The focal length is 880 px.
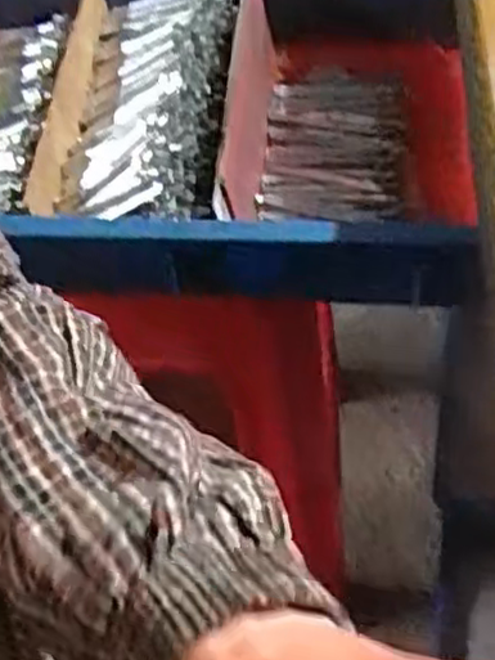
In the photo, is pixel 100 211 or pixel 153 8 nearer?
pixel 100 211

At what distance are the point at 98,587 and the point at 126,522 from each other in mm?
18

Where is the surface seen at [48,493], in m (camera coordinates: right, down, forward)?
(-0.058, 0.048, 0.252)

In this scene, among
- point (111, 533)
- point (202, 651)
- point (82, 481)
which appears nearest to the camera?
point (202, 651)

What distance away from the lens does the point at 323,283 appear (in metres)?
0.531

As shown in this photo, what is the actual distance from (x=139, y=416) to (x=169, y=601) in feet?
0.232

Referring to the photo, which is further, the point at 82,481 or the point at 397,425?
the point at 397,425

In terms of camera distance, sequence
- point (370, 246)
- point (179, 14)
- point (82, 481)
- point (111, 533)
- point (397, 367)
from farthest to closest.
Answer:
1. point (397, 367)
2. point (179, 14)
3. point (370, 246)
4. point (82, 481)
5. point (111, 533)

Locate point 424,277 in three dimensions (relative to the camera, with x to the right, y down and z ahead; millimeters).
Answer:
(98, -28, 493)

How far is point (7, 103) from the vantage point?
646 mm

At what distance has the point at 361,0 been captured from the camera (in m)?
0.666

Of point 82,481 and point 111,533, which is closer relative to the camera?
point 111,533

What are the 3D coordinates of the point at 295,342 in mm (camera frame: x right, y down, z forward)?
(40, 11, 746)

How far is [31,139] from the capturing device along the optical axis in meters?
0.604

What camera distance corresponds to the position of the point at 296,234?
49.3 cm

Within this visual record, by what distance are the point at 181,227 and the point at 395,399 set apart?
620 mm

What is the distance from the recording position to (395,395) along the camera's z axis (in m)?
1.065

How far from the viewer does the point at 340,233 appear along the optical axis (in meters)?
0.490

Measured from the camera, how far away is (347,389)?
42.74 inches

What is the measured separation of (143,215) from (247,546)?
314 mm

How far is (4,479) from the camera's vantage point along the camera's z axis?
0.842ft

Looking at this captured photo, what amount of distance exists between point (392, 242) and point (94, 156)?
0.203 meters

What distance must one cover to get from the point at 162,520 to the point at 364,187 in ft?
1.343
